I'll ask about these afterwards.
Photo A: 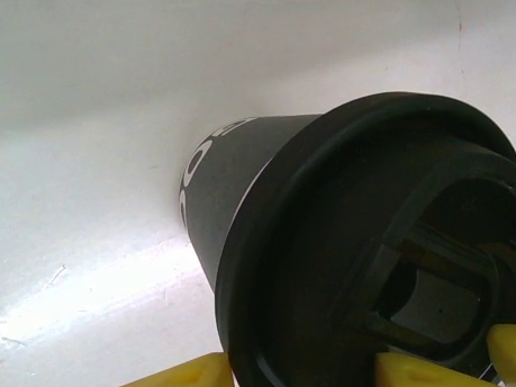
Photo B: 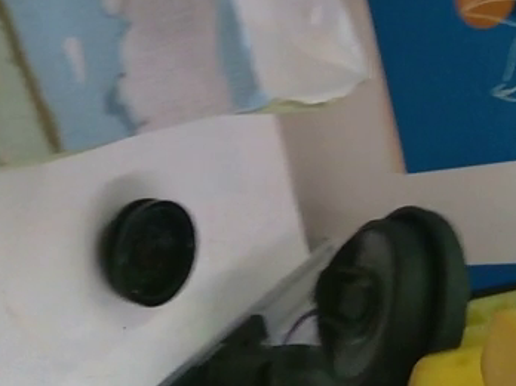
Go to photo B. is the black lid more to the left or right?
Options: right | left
left
